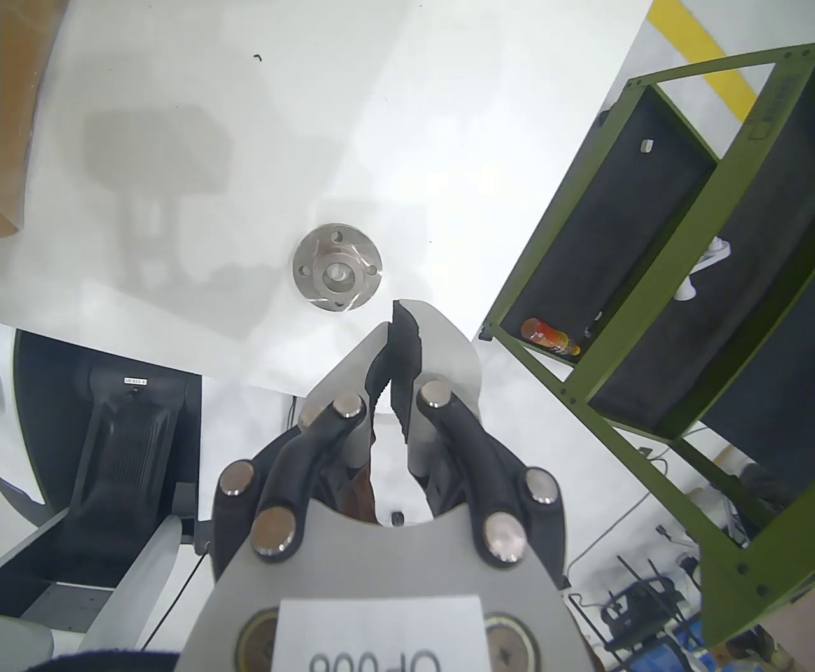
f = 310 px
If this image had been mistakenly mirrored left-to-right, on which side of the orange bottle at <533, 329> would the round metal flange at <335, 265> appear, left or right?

right

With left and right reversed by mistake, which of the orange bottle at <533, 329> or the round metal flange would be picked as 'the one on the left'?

the orange bottle

